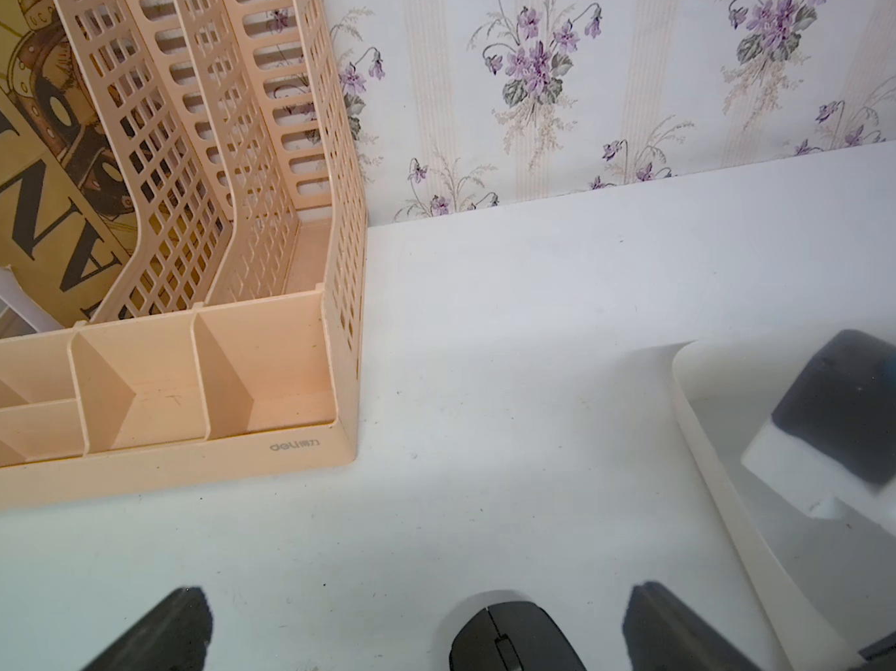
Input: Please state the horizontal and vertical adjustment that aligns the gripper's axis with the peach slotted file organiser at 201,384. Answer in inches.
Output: 5.2 in to the left / 1.9 in down.
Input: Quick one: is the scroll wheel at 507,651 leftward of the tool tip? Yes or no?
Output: No.
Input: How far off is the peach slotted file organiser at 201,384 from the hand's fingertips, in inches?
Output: About 8.7 in.
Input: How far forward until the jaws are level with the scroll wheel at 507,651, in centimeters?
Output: About 5.8 cm.
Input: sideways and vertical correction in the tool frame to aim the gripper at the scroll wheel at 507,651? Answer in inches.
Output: 1.6 in to the right / 4.4 in down.
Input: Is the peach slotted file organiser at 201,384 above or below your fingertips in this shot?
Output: Above.
